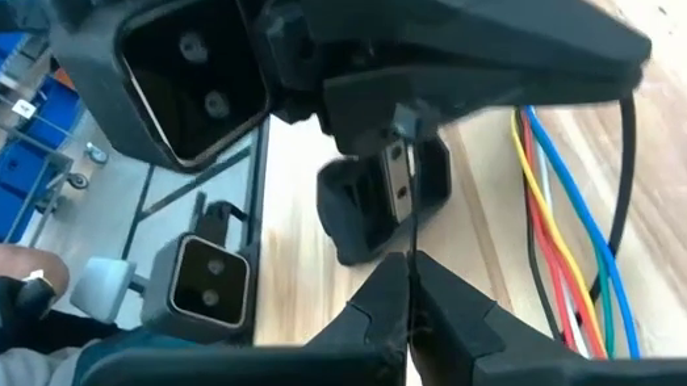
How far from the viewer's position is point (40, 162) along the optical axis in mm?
2855

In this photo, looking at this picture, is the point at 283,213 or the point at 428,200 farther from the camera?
the point at 283,213

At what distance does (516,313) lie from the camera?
0.509 feet

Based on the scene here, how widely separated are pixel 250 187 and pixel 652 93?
0.815 feet

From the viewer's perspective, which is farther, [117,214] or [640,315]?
[117,214]

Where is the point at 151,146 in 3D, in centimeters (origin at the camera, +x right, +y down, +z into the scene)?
(-5.7, -1.4, 12.9)

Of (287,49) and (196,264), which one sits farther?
(196,264)

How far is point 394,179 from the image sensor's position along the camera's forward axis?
0.564ft

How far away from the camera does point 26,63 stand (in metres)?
3.096

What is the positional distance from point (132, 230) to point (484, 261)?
243.5 centimetres

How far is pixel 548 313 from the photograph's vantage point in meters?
0.148

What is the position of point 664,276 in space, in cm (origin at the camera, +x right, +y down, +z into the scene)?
(10.3, 2.7, 13.1)

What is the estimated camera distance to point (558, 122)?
18.2 centimetres

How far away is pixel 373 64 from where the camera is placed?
129mm

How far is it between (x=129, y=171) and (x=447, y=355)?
3.017 meters

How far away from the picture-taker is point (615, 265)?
14.0 cm

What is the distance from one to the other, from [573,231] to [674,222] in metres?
0.032
